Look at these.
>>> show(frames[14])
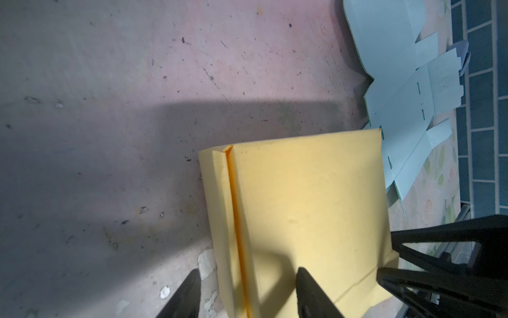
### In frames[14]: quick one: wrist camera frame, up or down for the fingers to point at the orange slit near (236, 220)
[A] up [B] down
A

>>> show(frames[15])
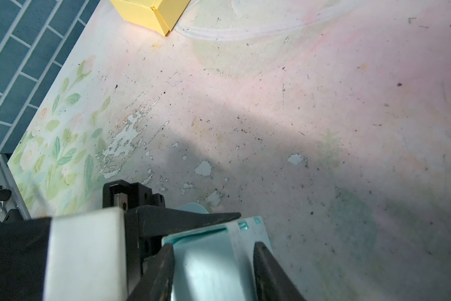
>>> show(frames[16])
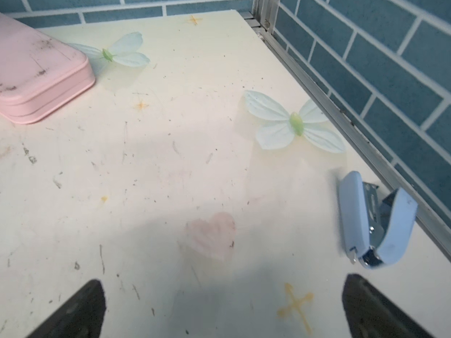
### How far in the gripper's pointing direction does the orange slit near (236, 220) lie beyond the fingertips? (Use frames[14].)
0.8 cm.

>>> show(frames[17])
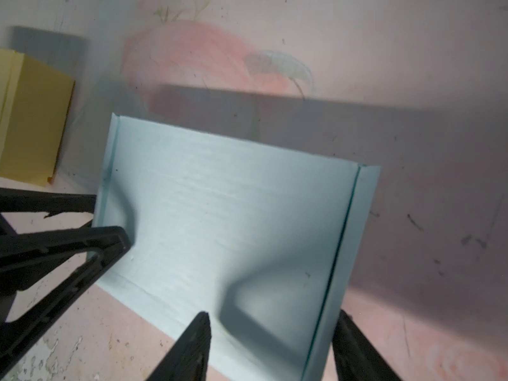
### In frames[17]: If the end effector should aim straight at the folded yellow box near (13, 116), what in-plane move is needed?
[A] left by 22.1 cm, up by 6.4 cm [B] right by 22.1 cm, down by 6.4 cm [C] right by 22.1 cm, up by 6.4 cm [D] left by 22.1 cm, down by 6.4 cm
A

